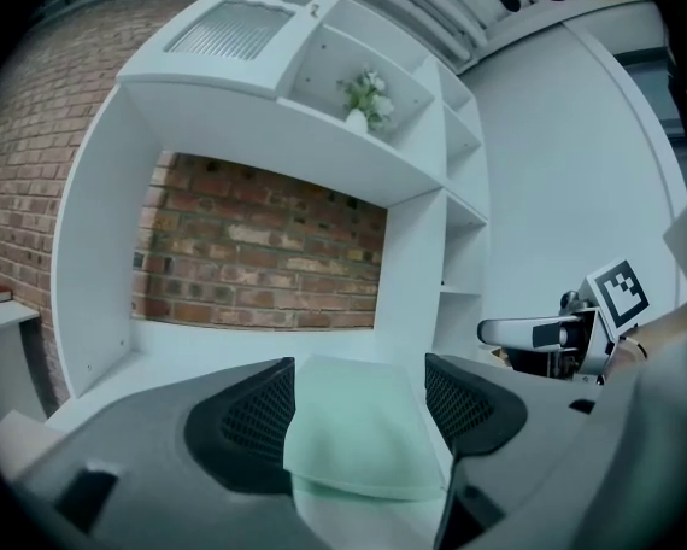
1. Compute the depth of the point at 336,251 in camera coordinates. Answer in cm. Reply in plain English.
60.1 cm or so.
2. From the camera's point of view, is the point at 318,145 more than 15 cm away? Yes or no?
yes
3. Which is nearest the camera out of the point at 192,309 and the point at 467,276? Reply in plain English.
Going with the point at 192,309.
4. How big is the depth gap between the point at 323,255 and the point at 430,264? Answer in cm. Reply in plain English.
Something like 17.2 cm.
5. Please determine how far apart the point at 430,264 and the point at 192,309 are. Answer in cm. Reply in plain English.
~64.0 cm
